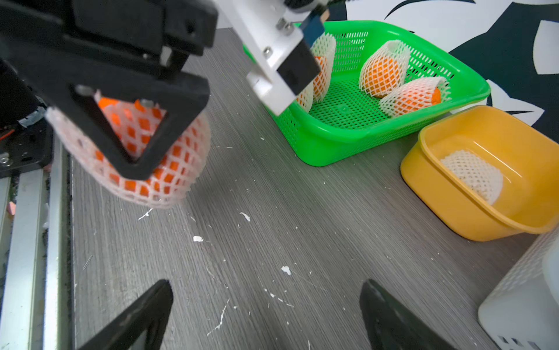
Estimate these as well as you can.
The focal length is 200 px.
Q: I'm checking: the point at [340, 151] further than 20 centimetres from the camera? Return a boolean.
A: True
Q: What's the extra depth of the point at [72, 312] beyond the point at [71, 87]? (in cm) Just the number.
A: 9.2
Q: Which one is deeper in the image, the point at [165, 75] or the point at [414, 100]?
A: point at [414, 100]
